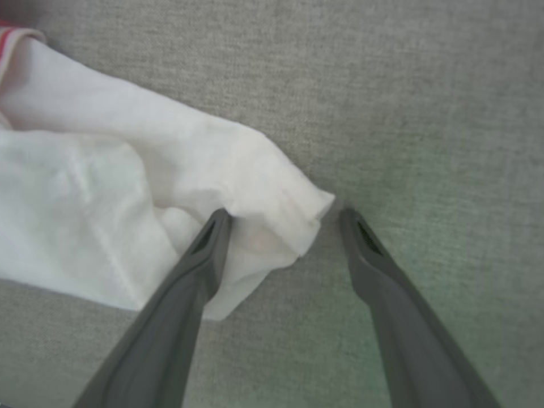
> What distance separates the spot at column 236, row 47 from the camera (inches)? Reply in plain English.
The spot at column 236, row 47 is at a depth of 3.5 in.
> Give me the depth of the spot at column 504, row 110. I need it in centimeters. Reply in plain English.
The distance from the camera to the spot at column 504, row 110 is 8.2 cm.
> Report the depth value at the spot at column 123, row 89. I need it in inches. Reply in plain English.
Relative to the camera, the spot at column 123, row 89 sits at a depth of 3.6 in.
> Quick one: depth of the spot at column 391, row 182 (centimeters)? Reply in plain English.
The depth of the spot at column 391, row 182 is 8.8 cm.
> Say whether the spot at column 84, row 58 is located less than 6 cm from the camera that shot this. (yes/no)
No
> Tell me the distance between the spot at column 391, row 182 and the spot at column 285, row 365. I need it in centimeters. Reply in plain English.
The distance separating the spot at column 391, row 182 and the spot at column 285, row 365 is roughly 8.0 cm.
